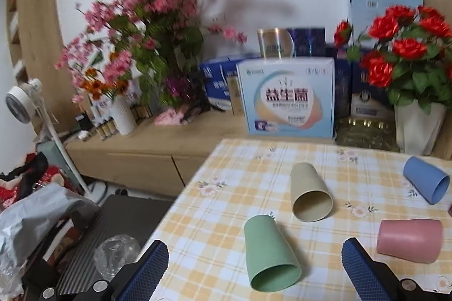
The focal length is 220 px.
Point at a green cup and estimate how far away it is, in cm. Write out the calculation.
Pixel: (265, 246)
Endpoints: (246, 258), (291, 247)
Apparent size = √((291 - 246)² + (258 - 247)²) = 46 px
Actual size ≈ 6.1 cm
Distance from the camera = focal length · actual size / apparent size = 220 · 6.1 / 46 = 29.2 cm
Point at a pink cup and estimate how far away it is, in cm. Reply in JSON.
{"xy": [416, 240], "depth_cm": 23.8}
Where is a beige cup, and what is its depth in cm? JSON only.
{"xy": [314, 205], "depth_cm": 38.1}
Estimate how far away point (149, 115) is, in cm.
102.1
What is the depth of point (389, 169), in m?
0.441
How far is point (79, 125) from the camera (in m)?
1.073
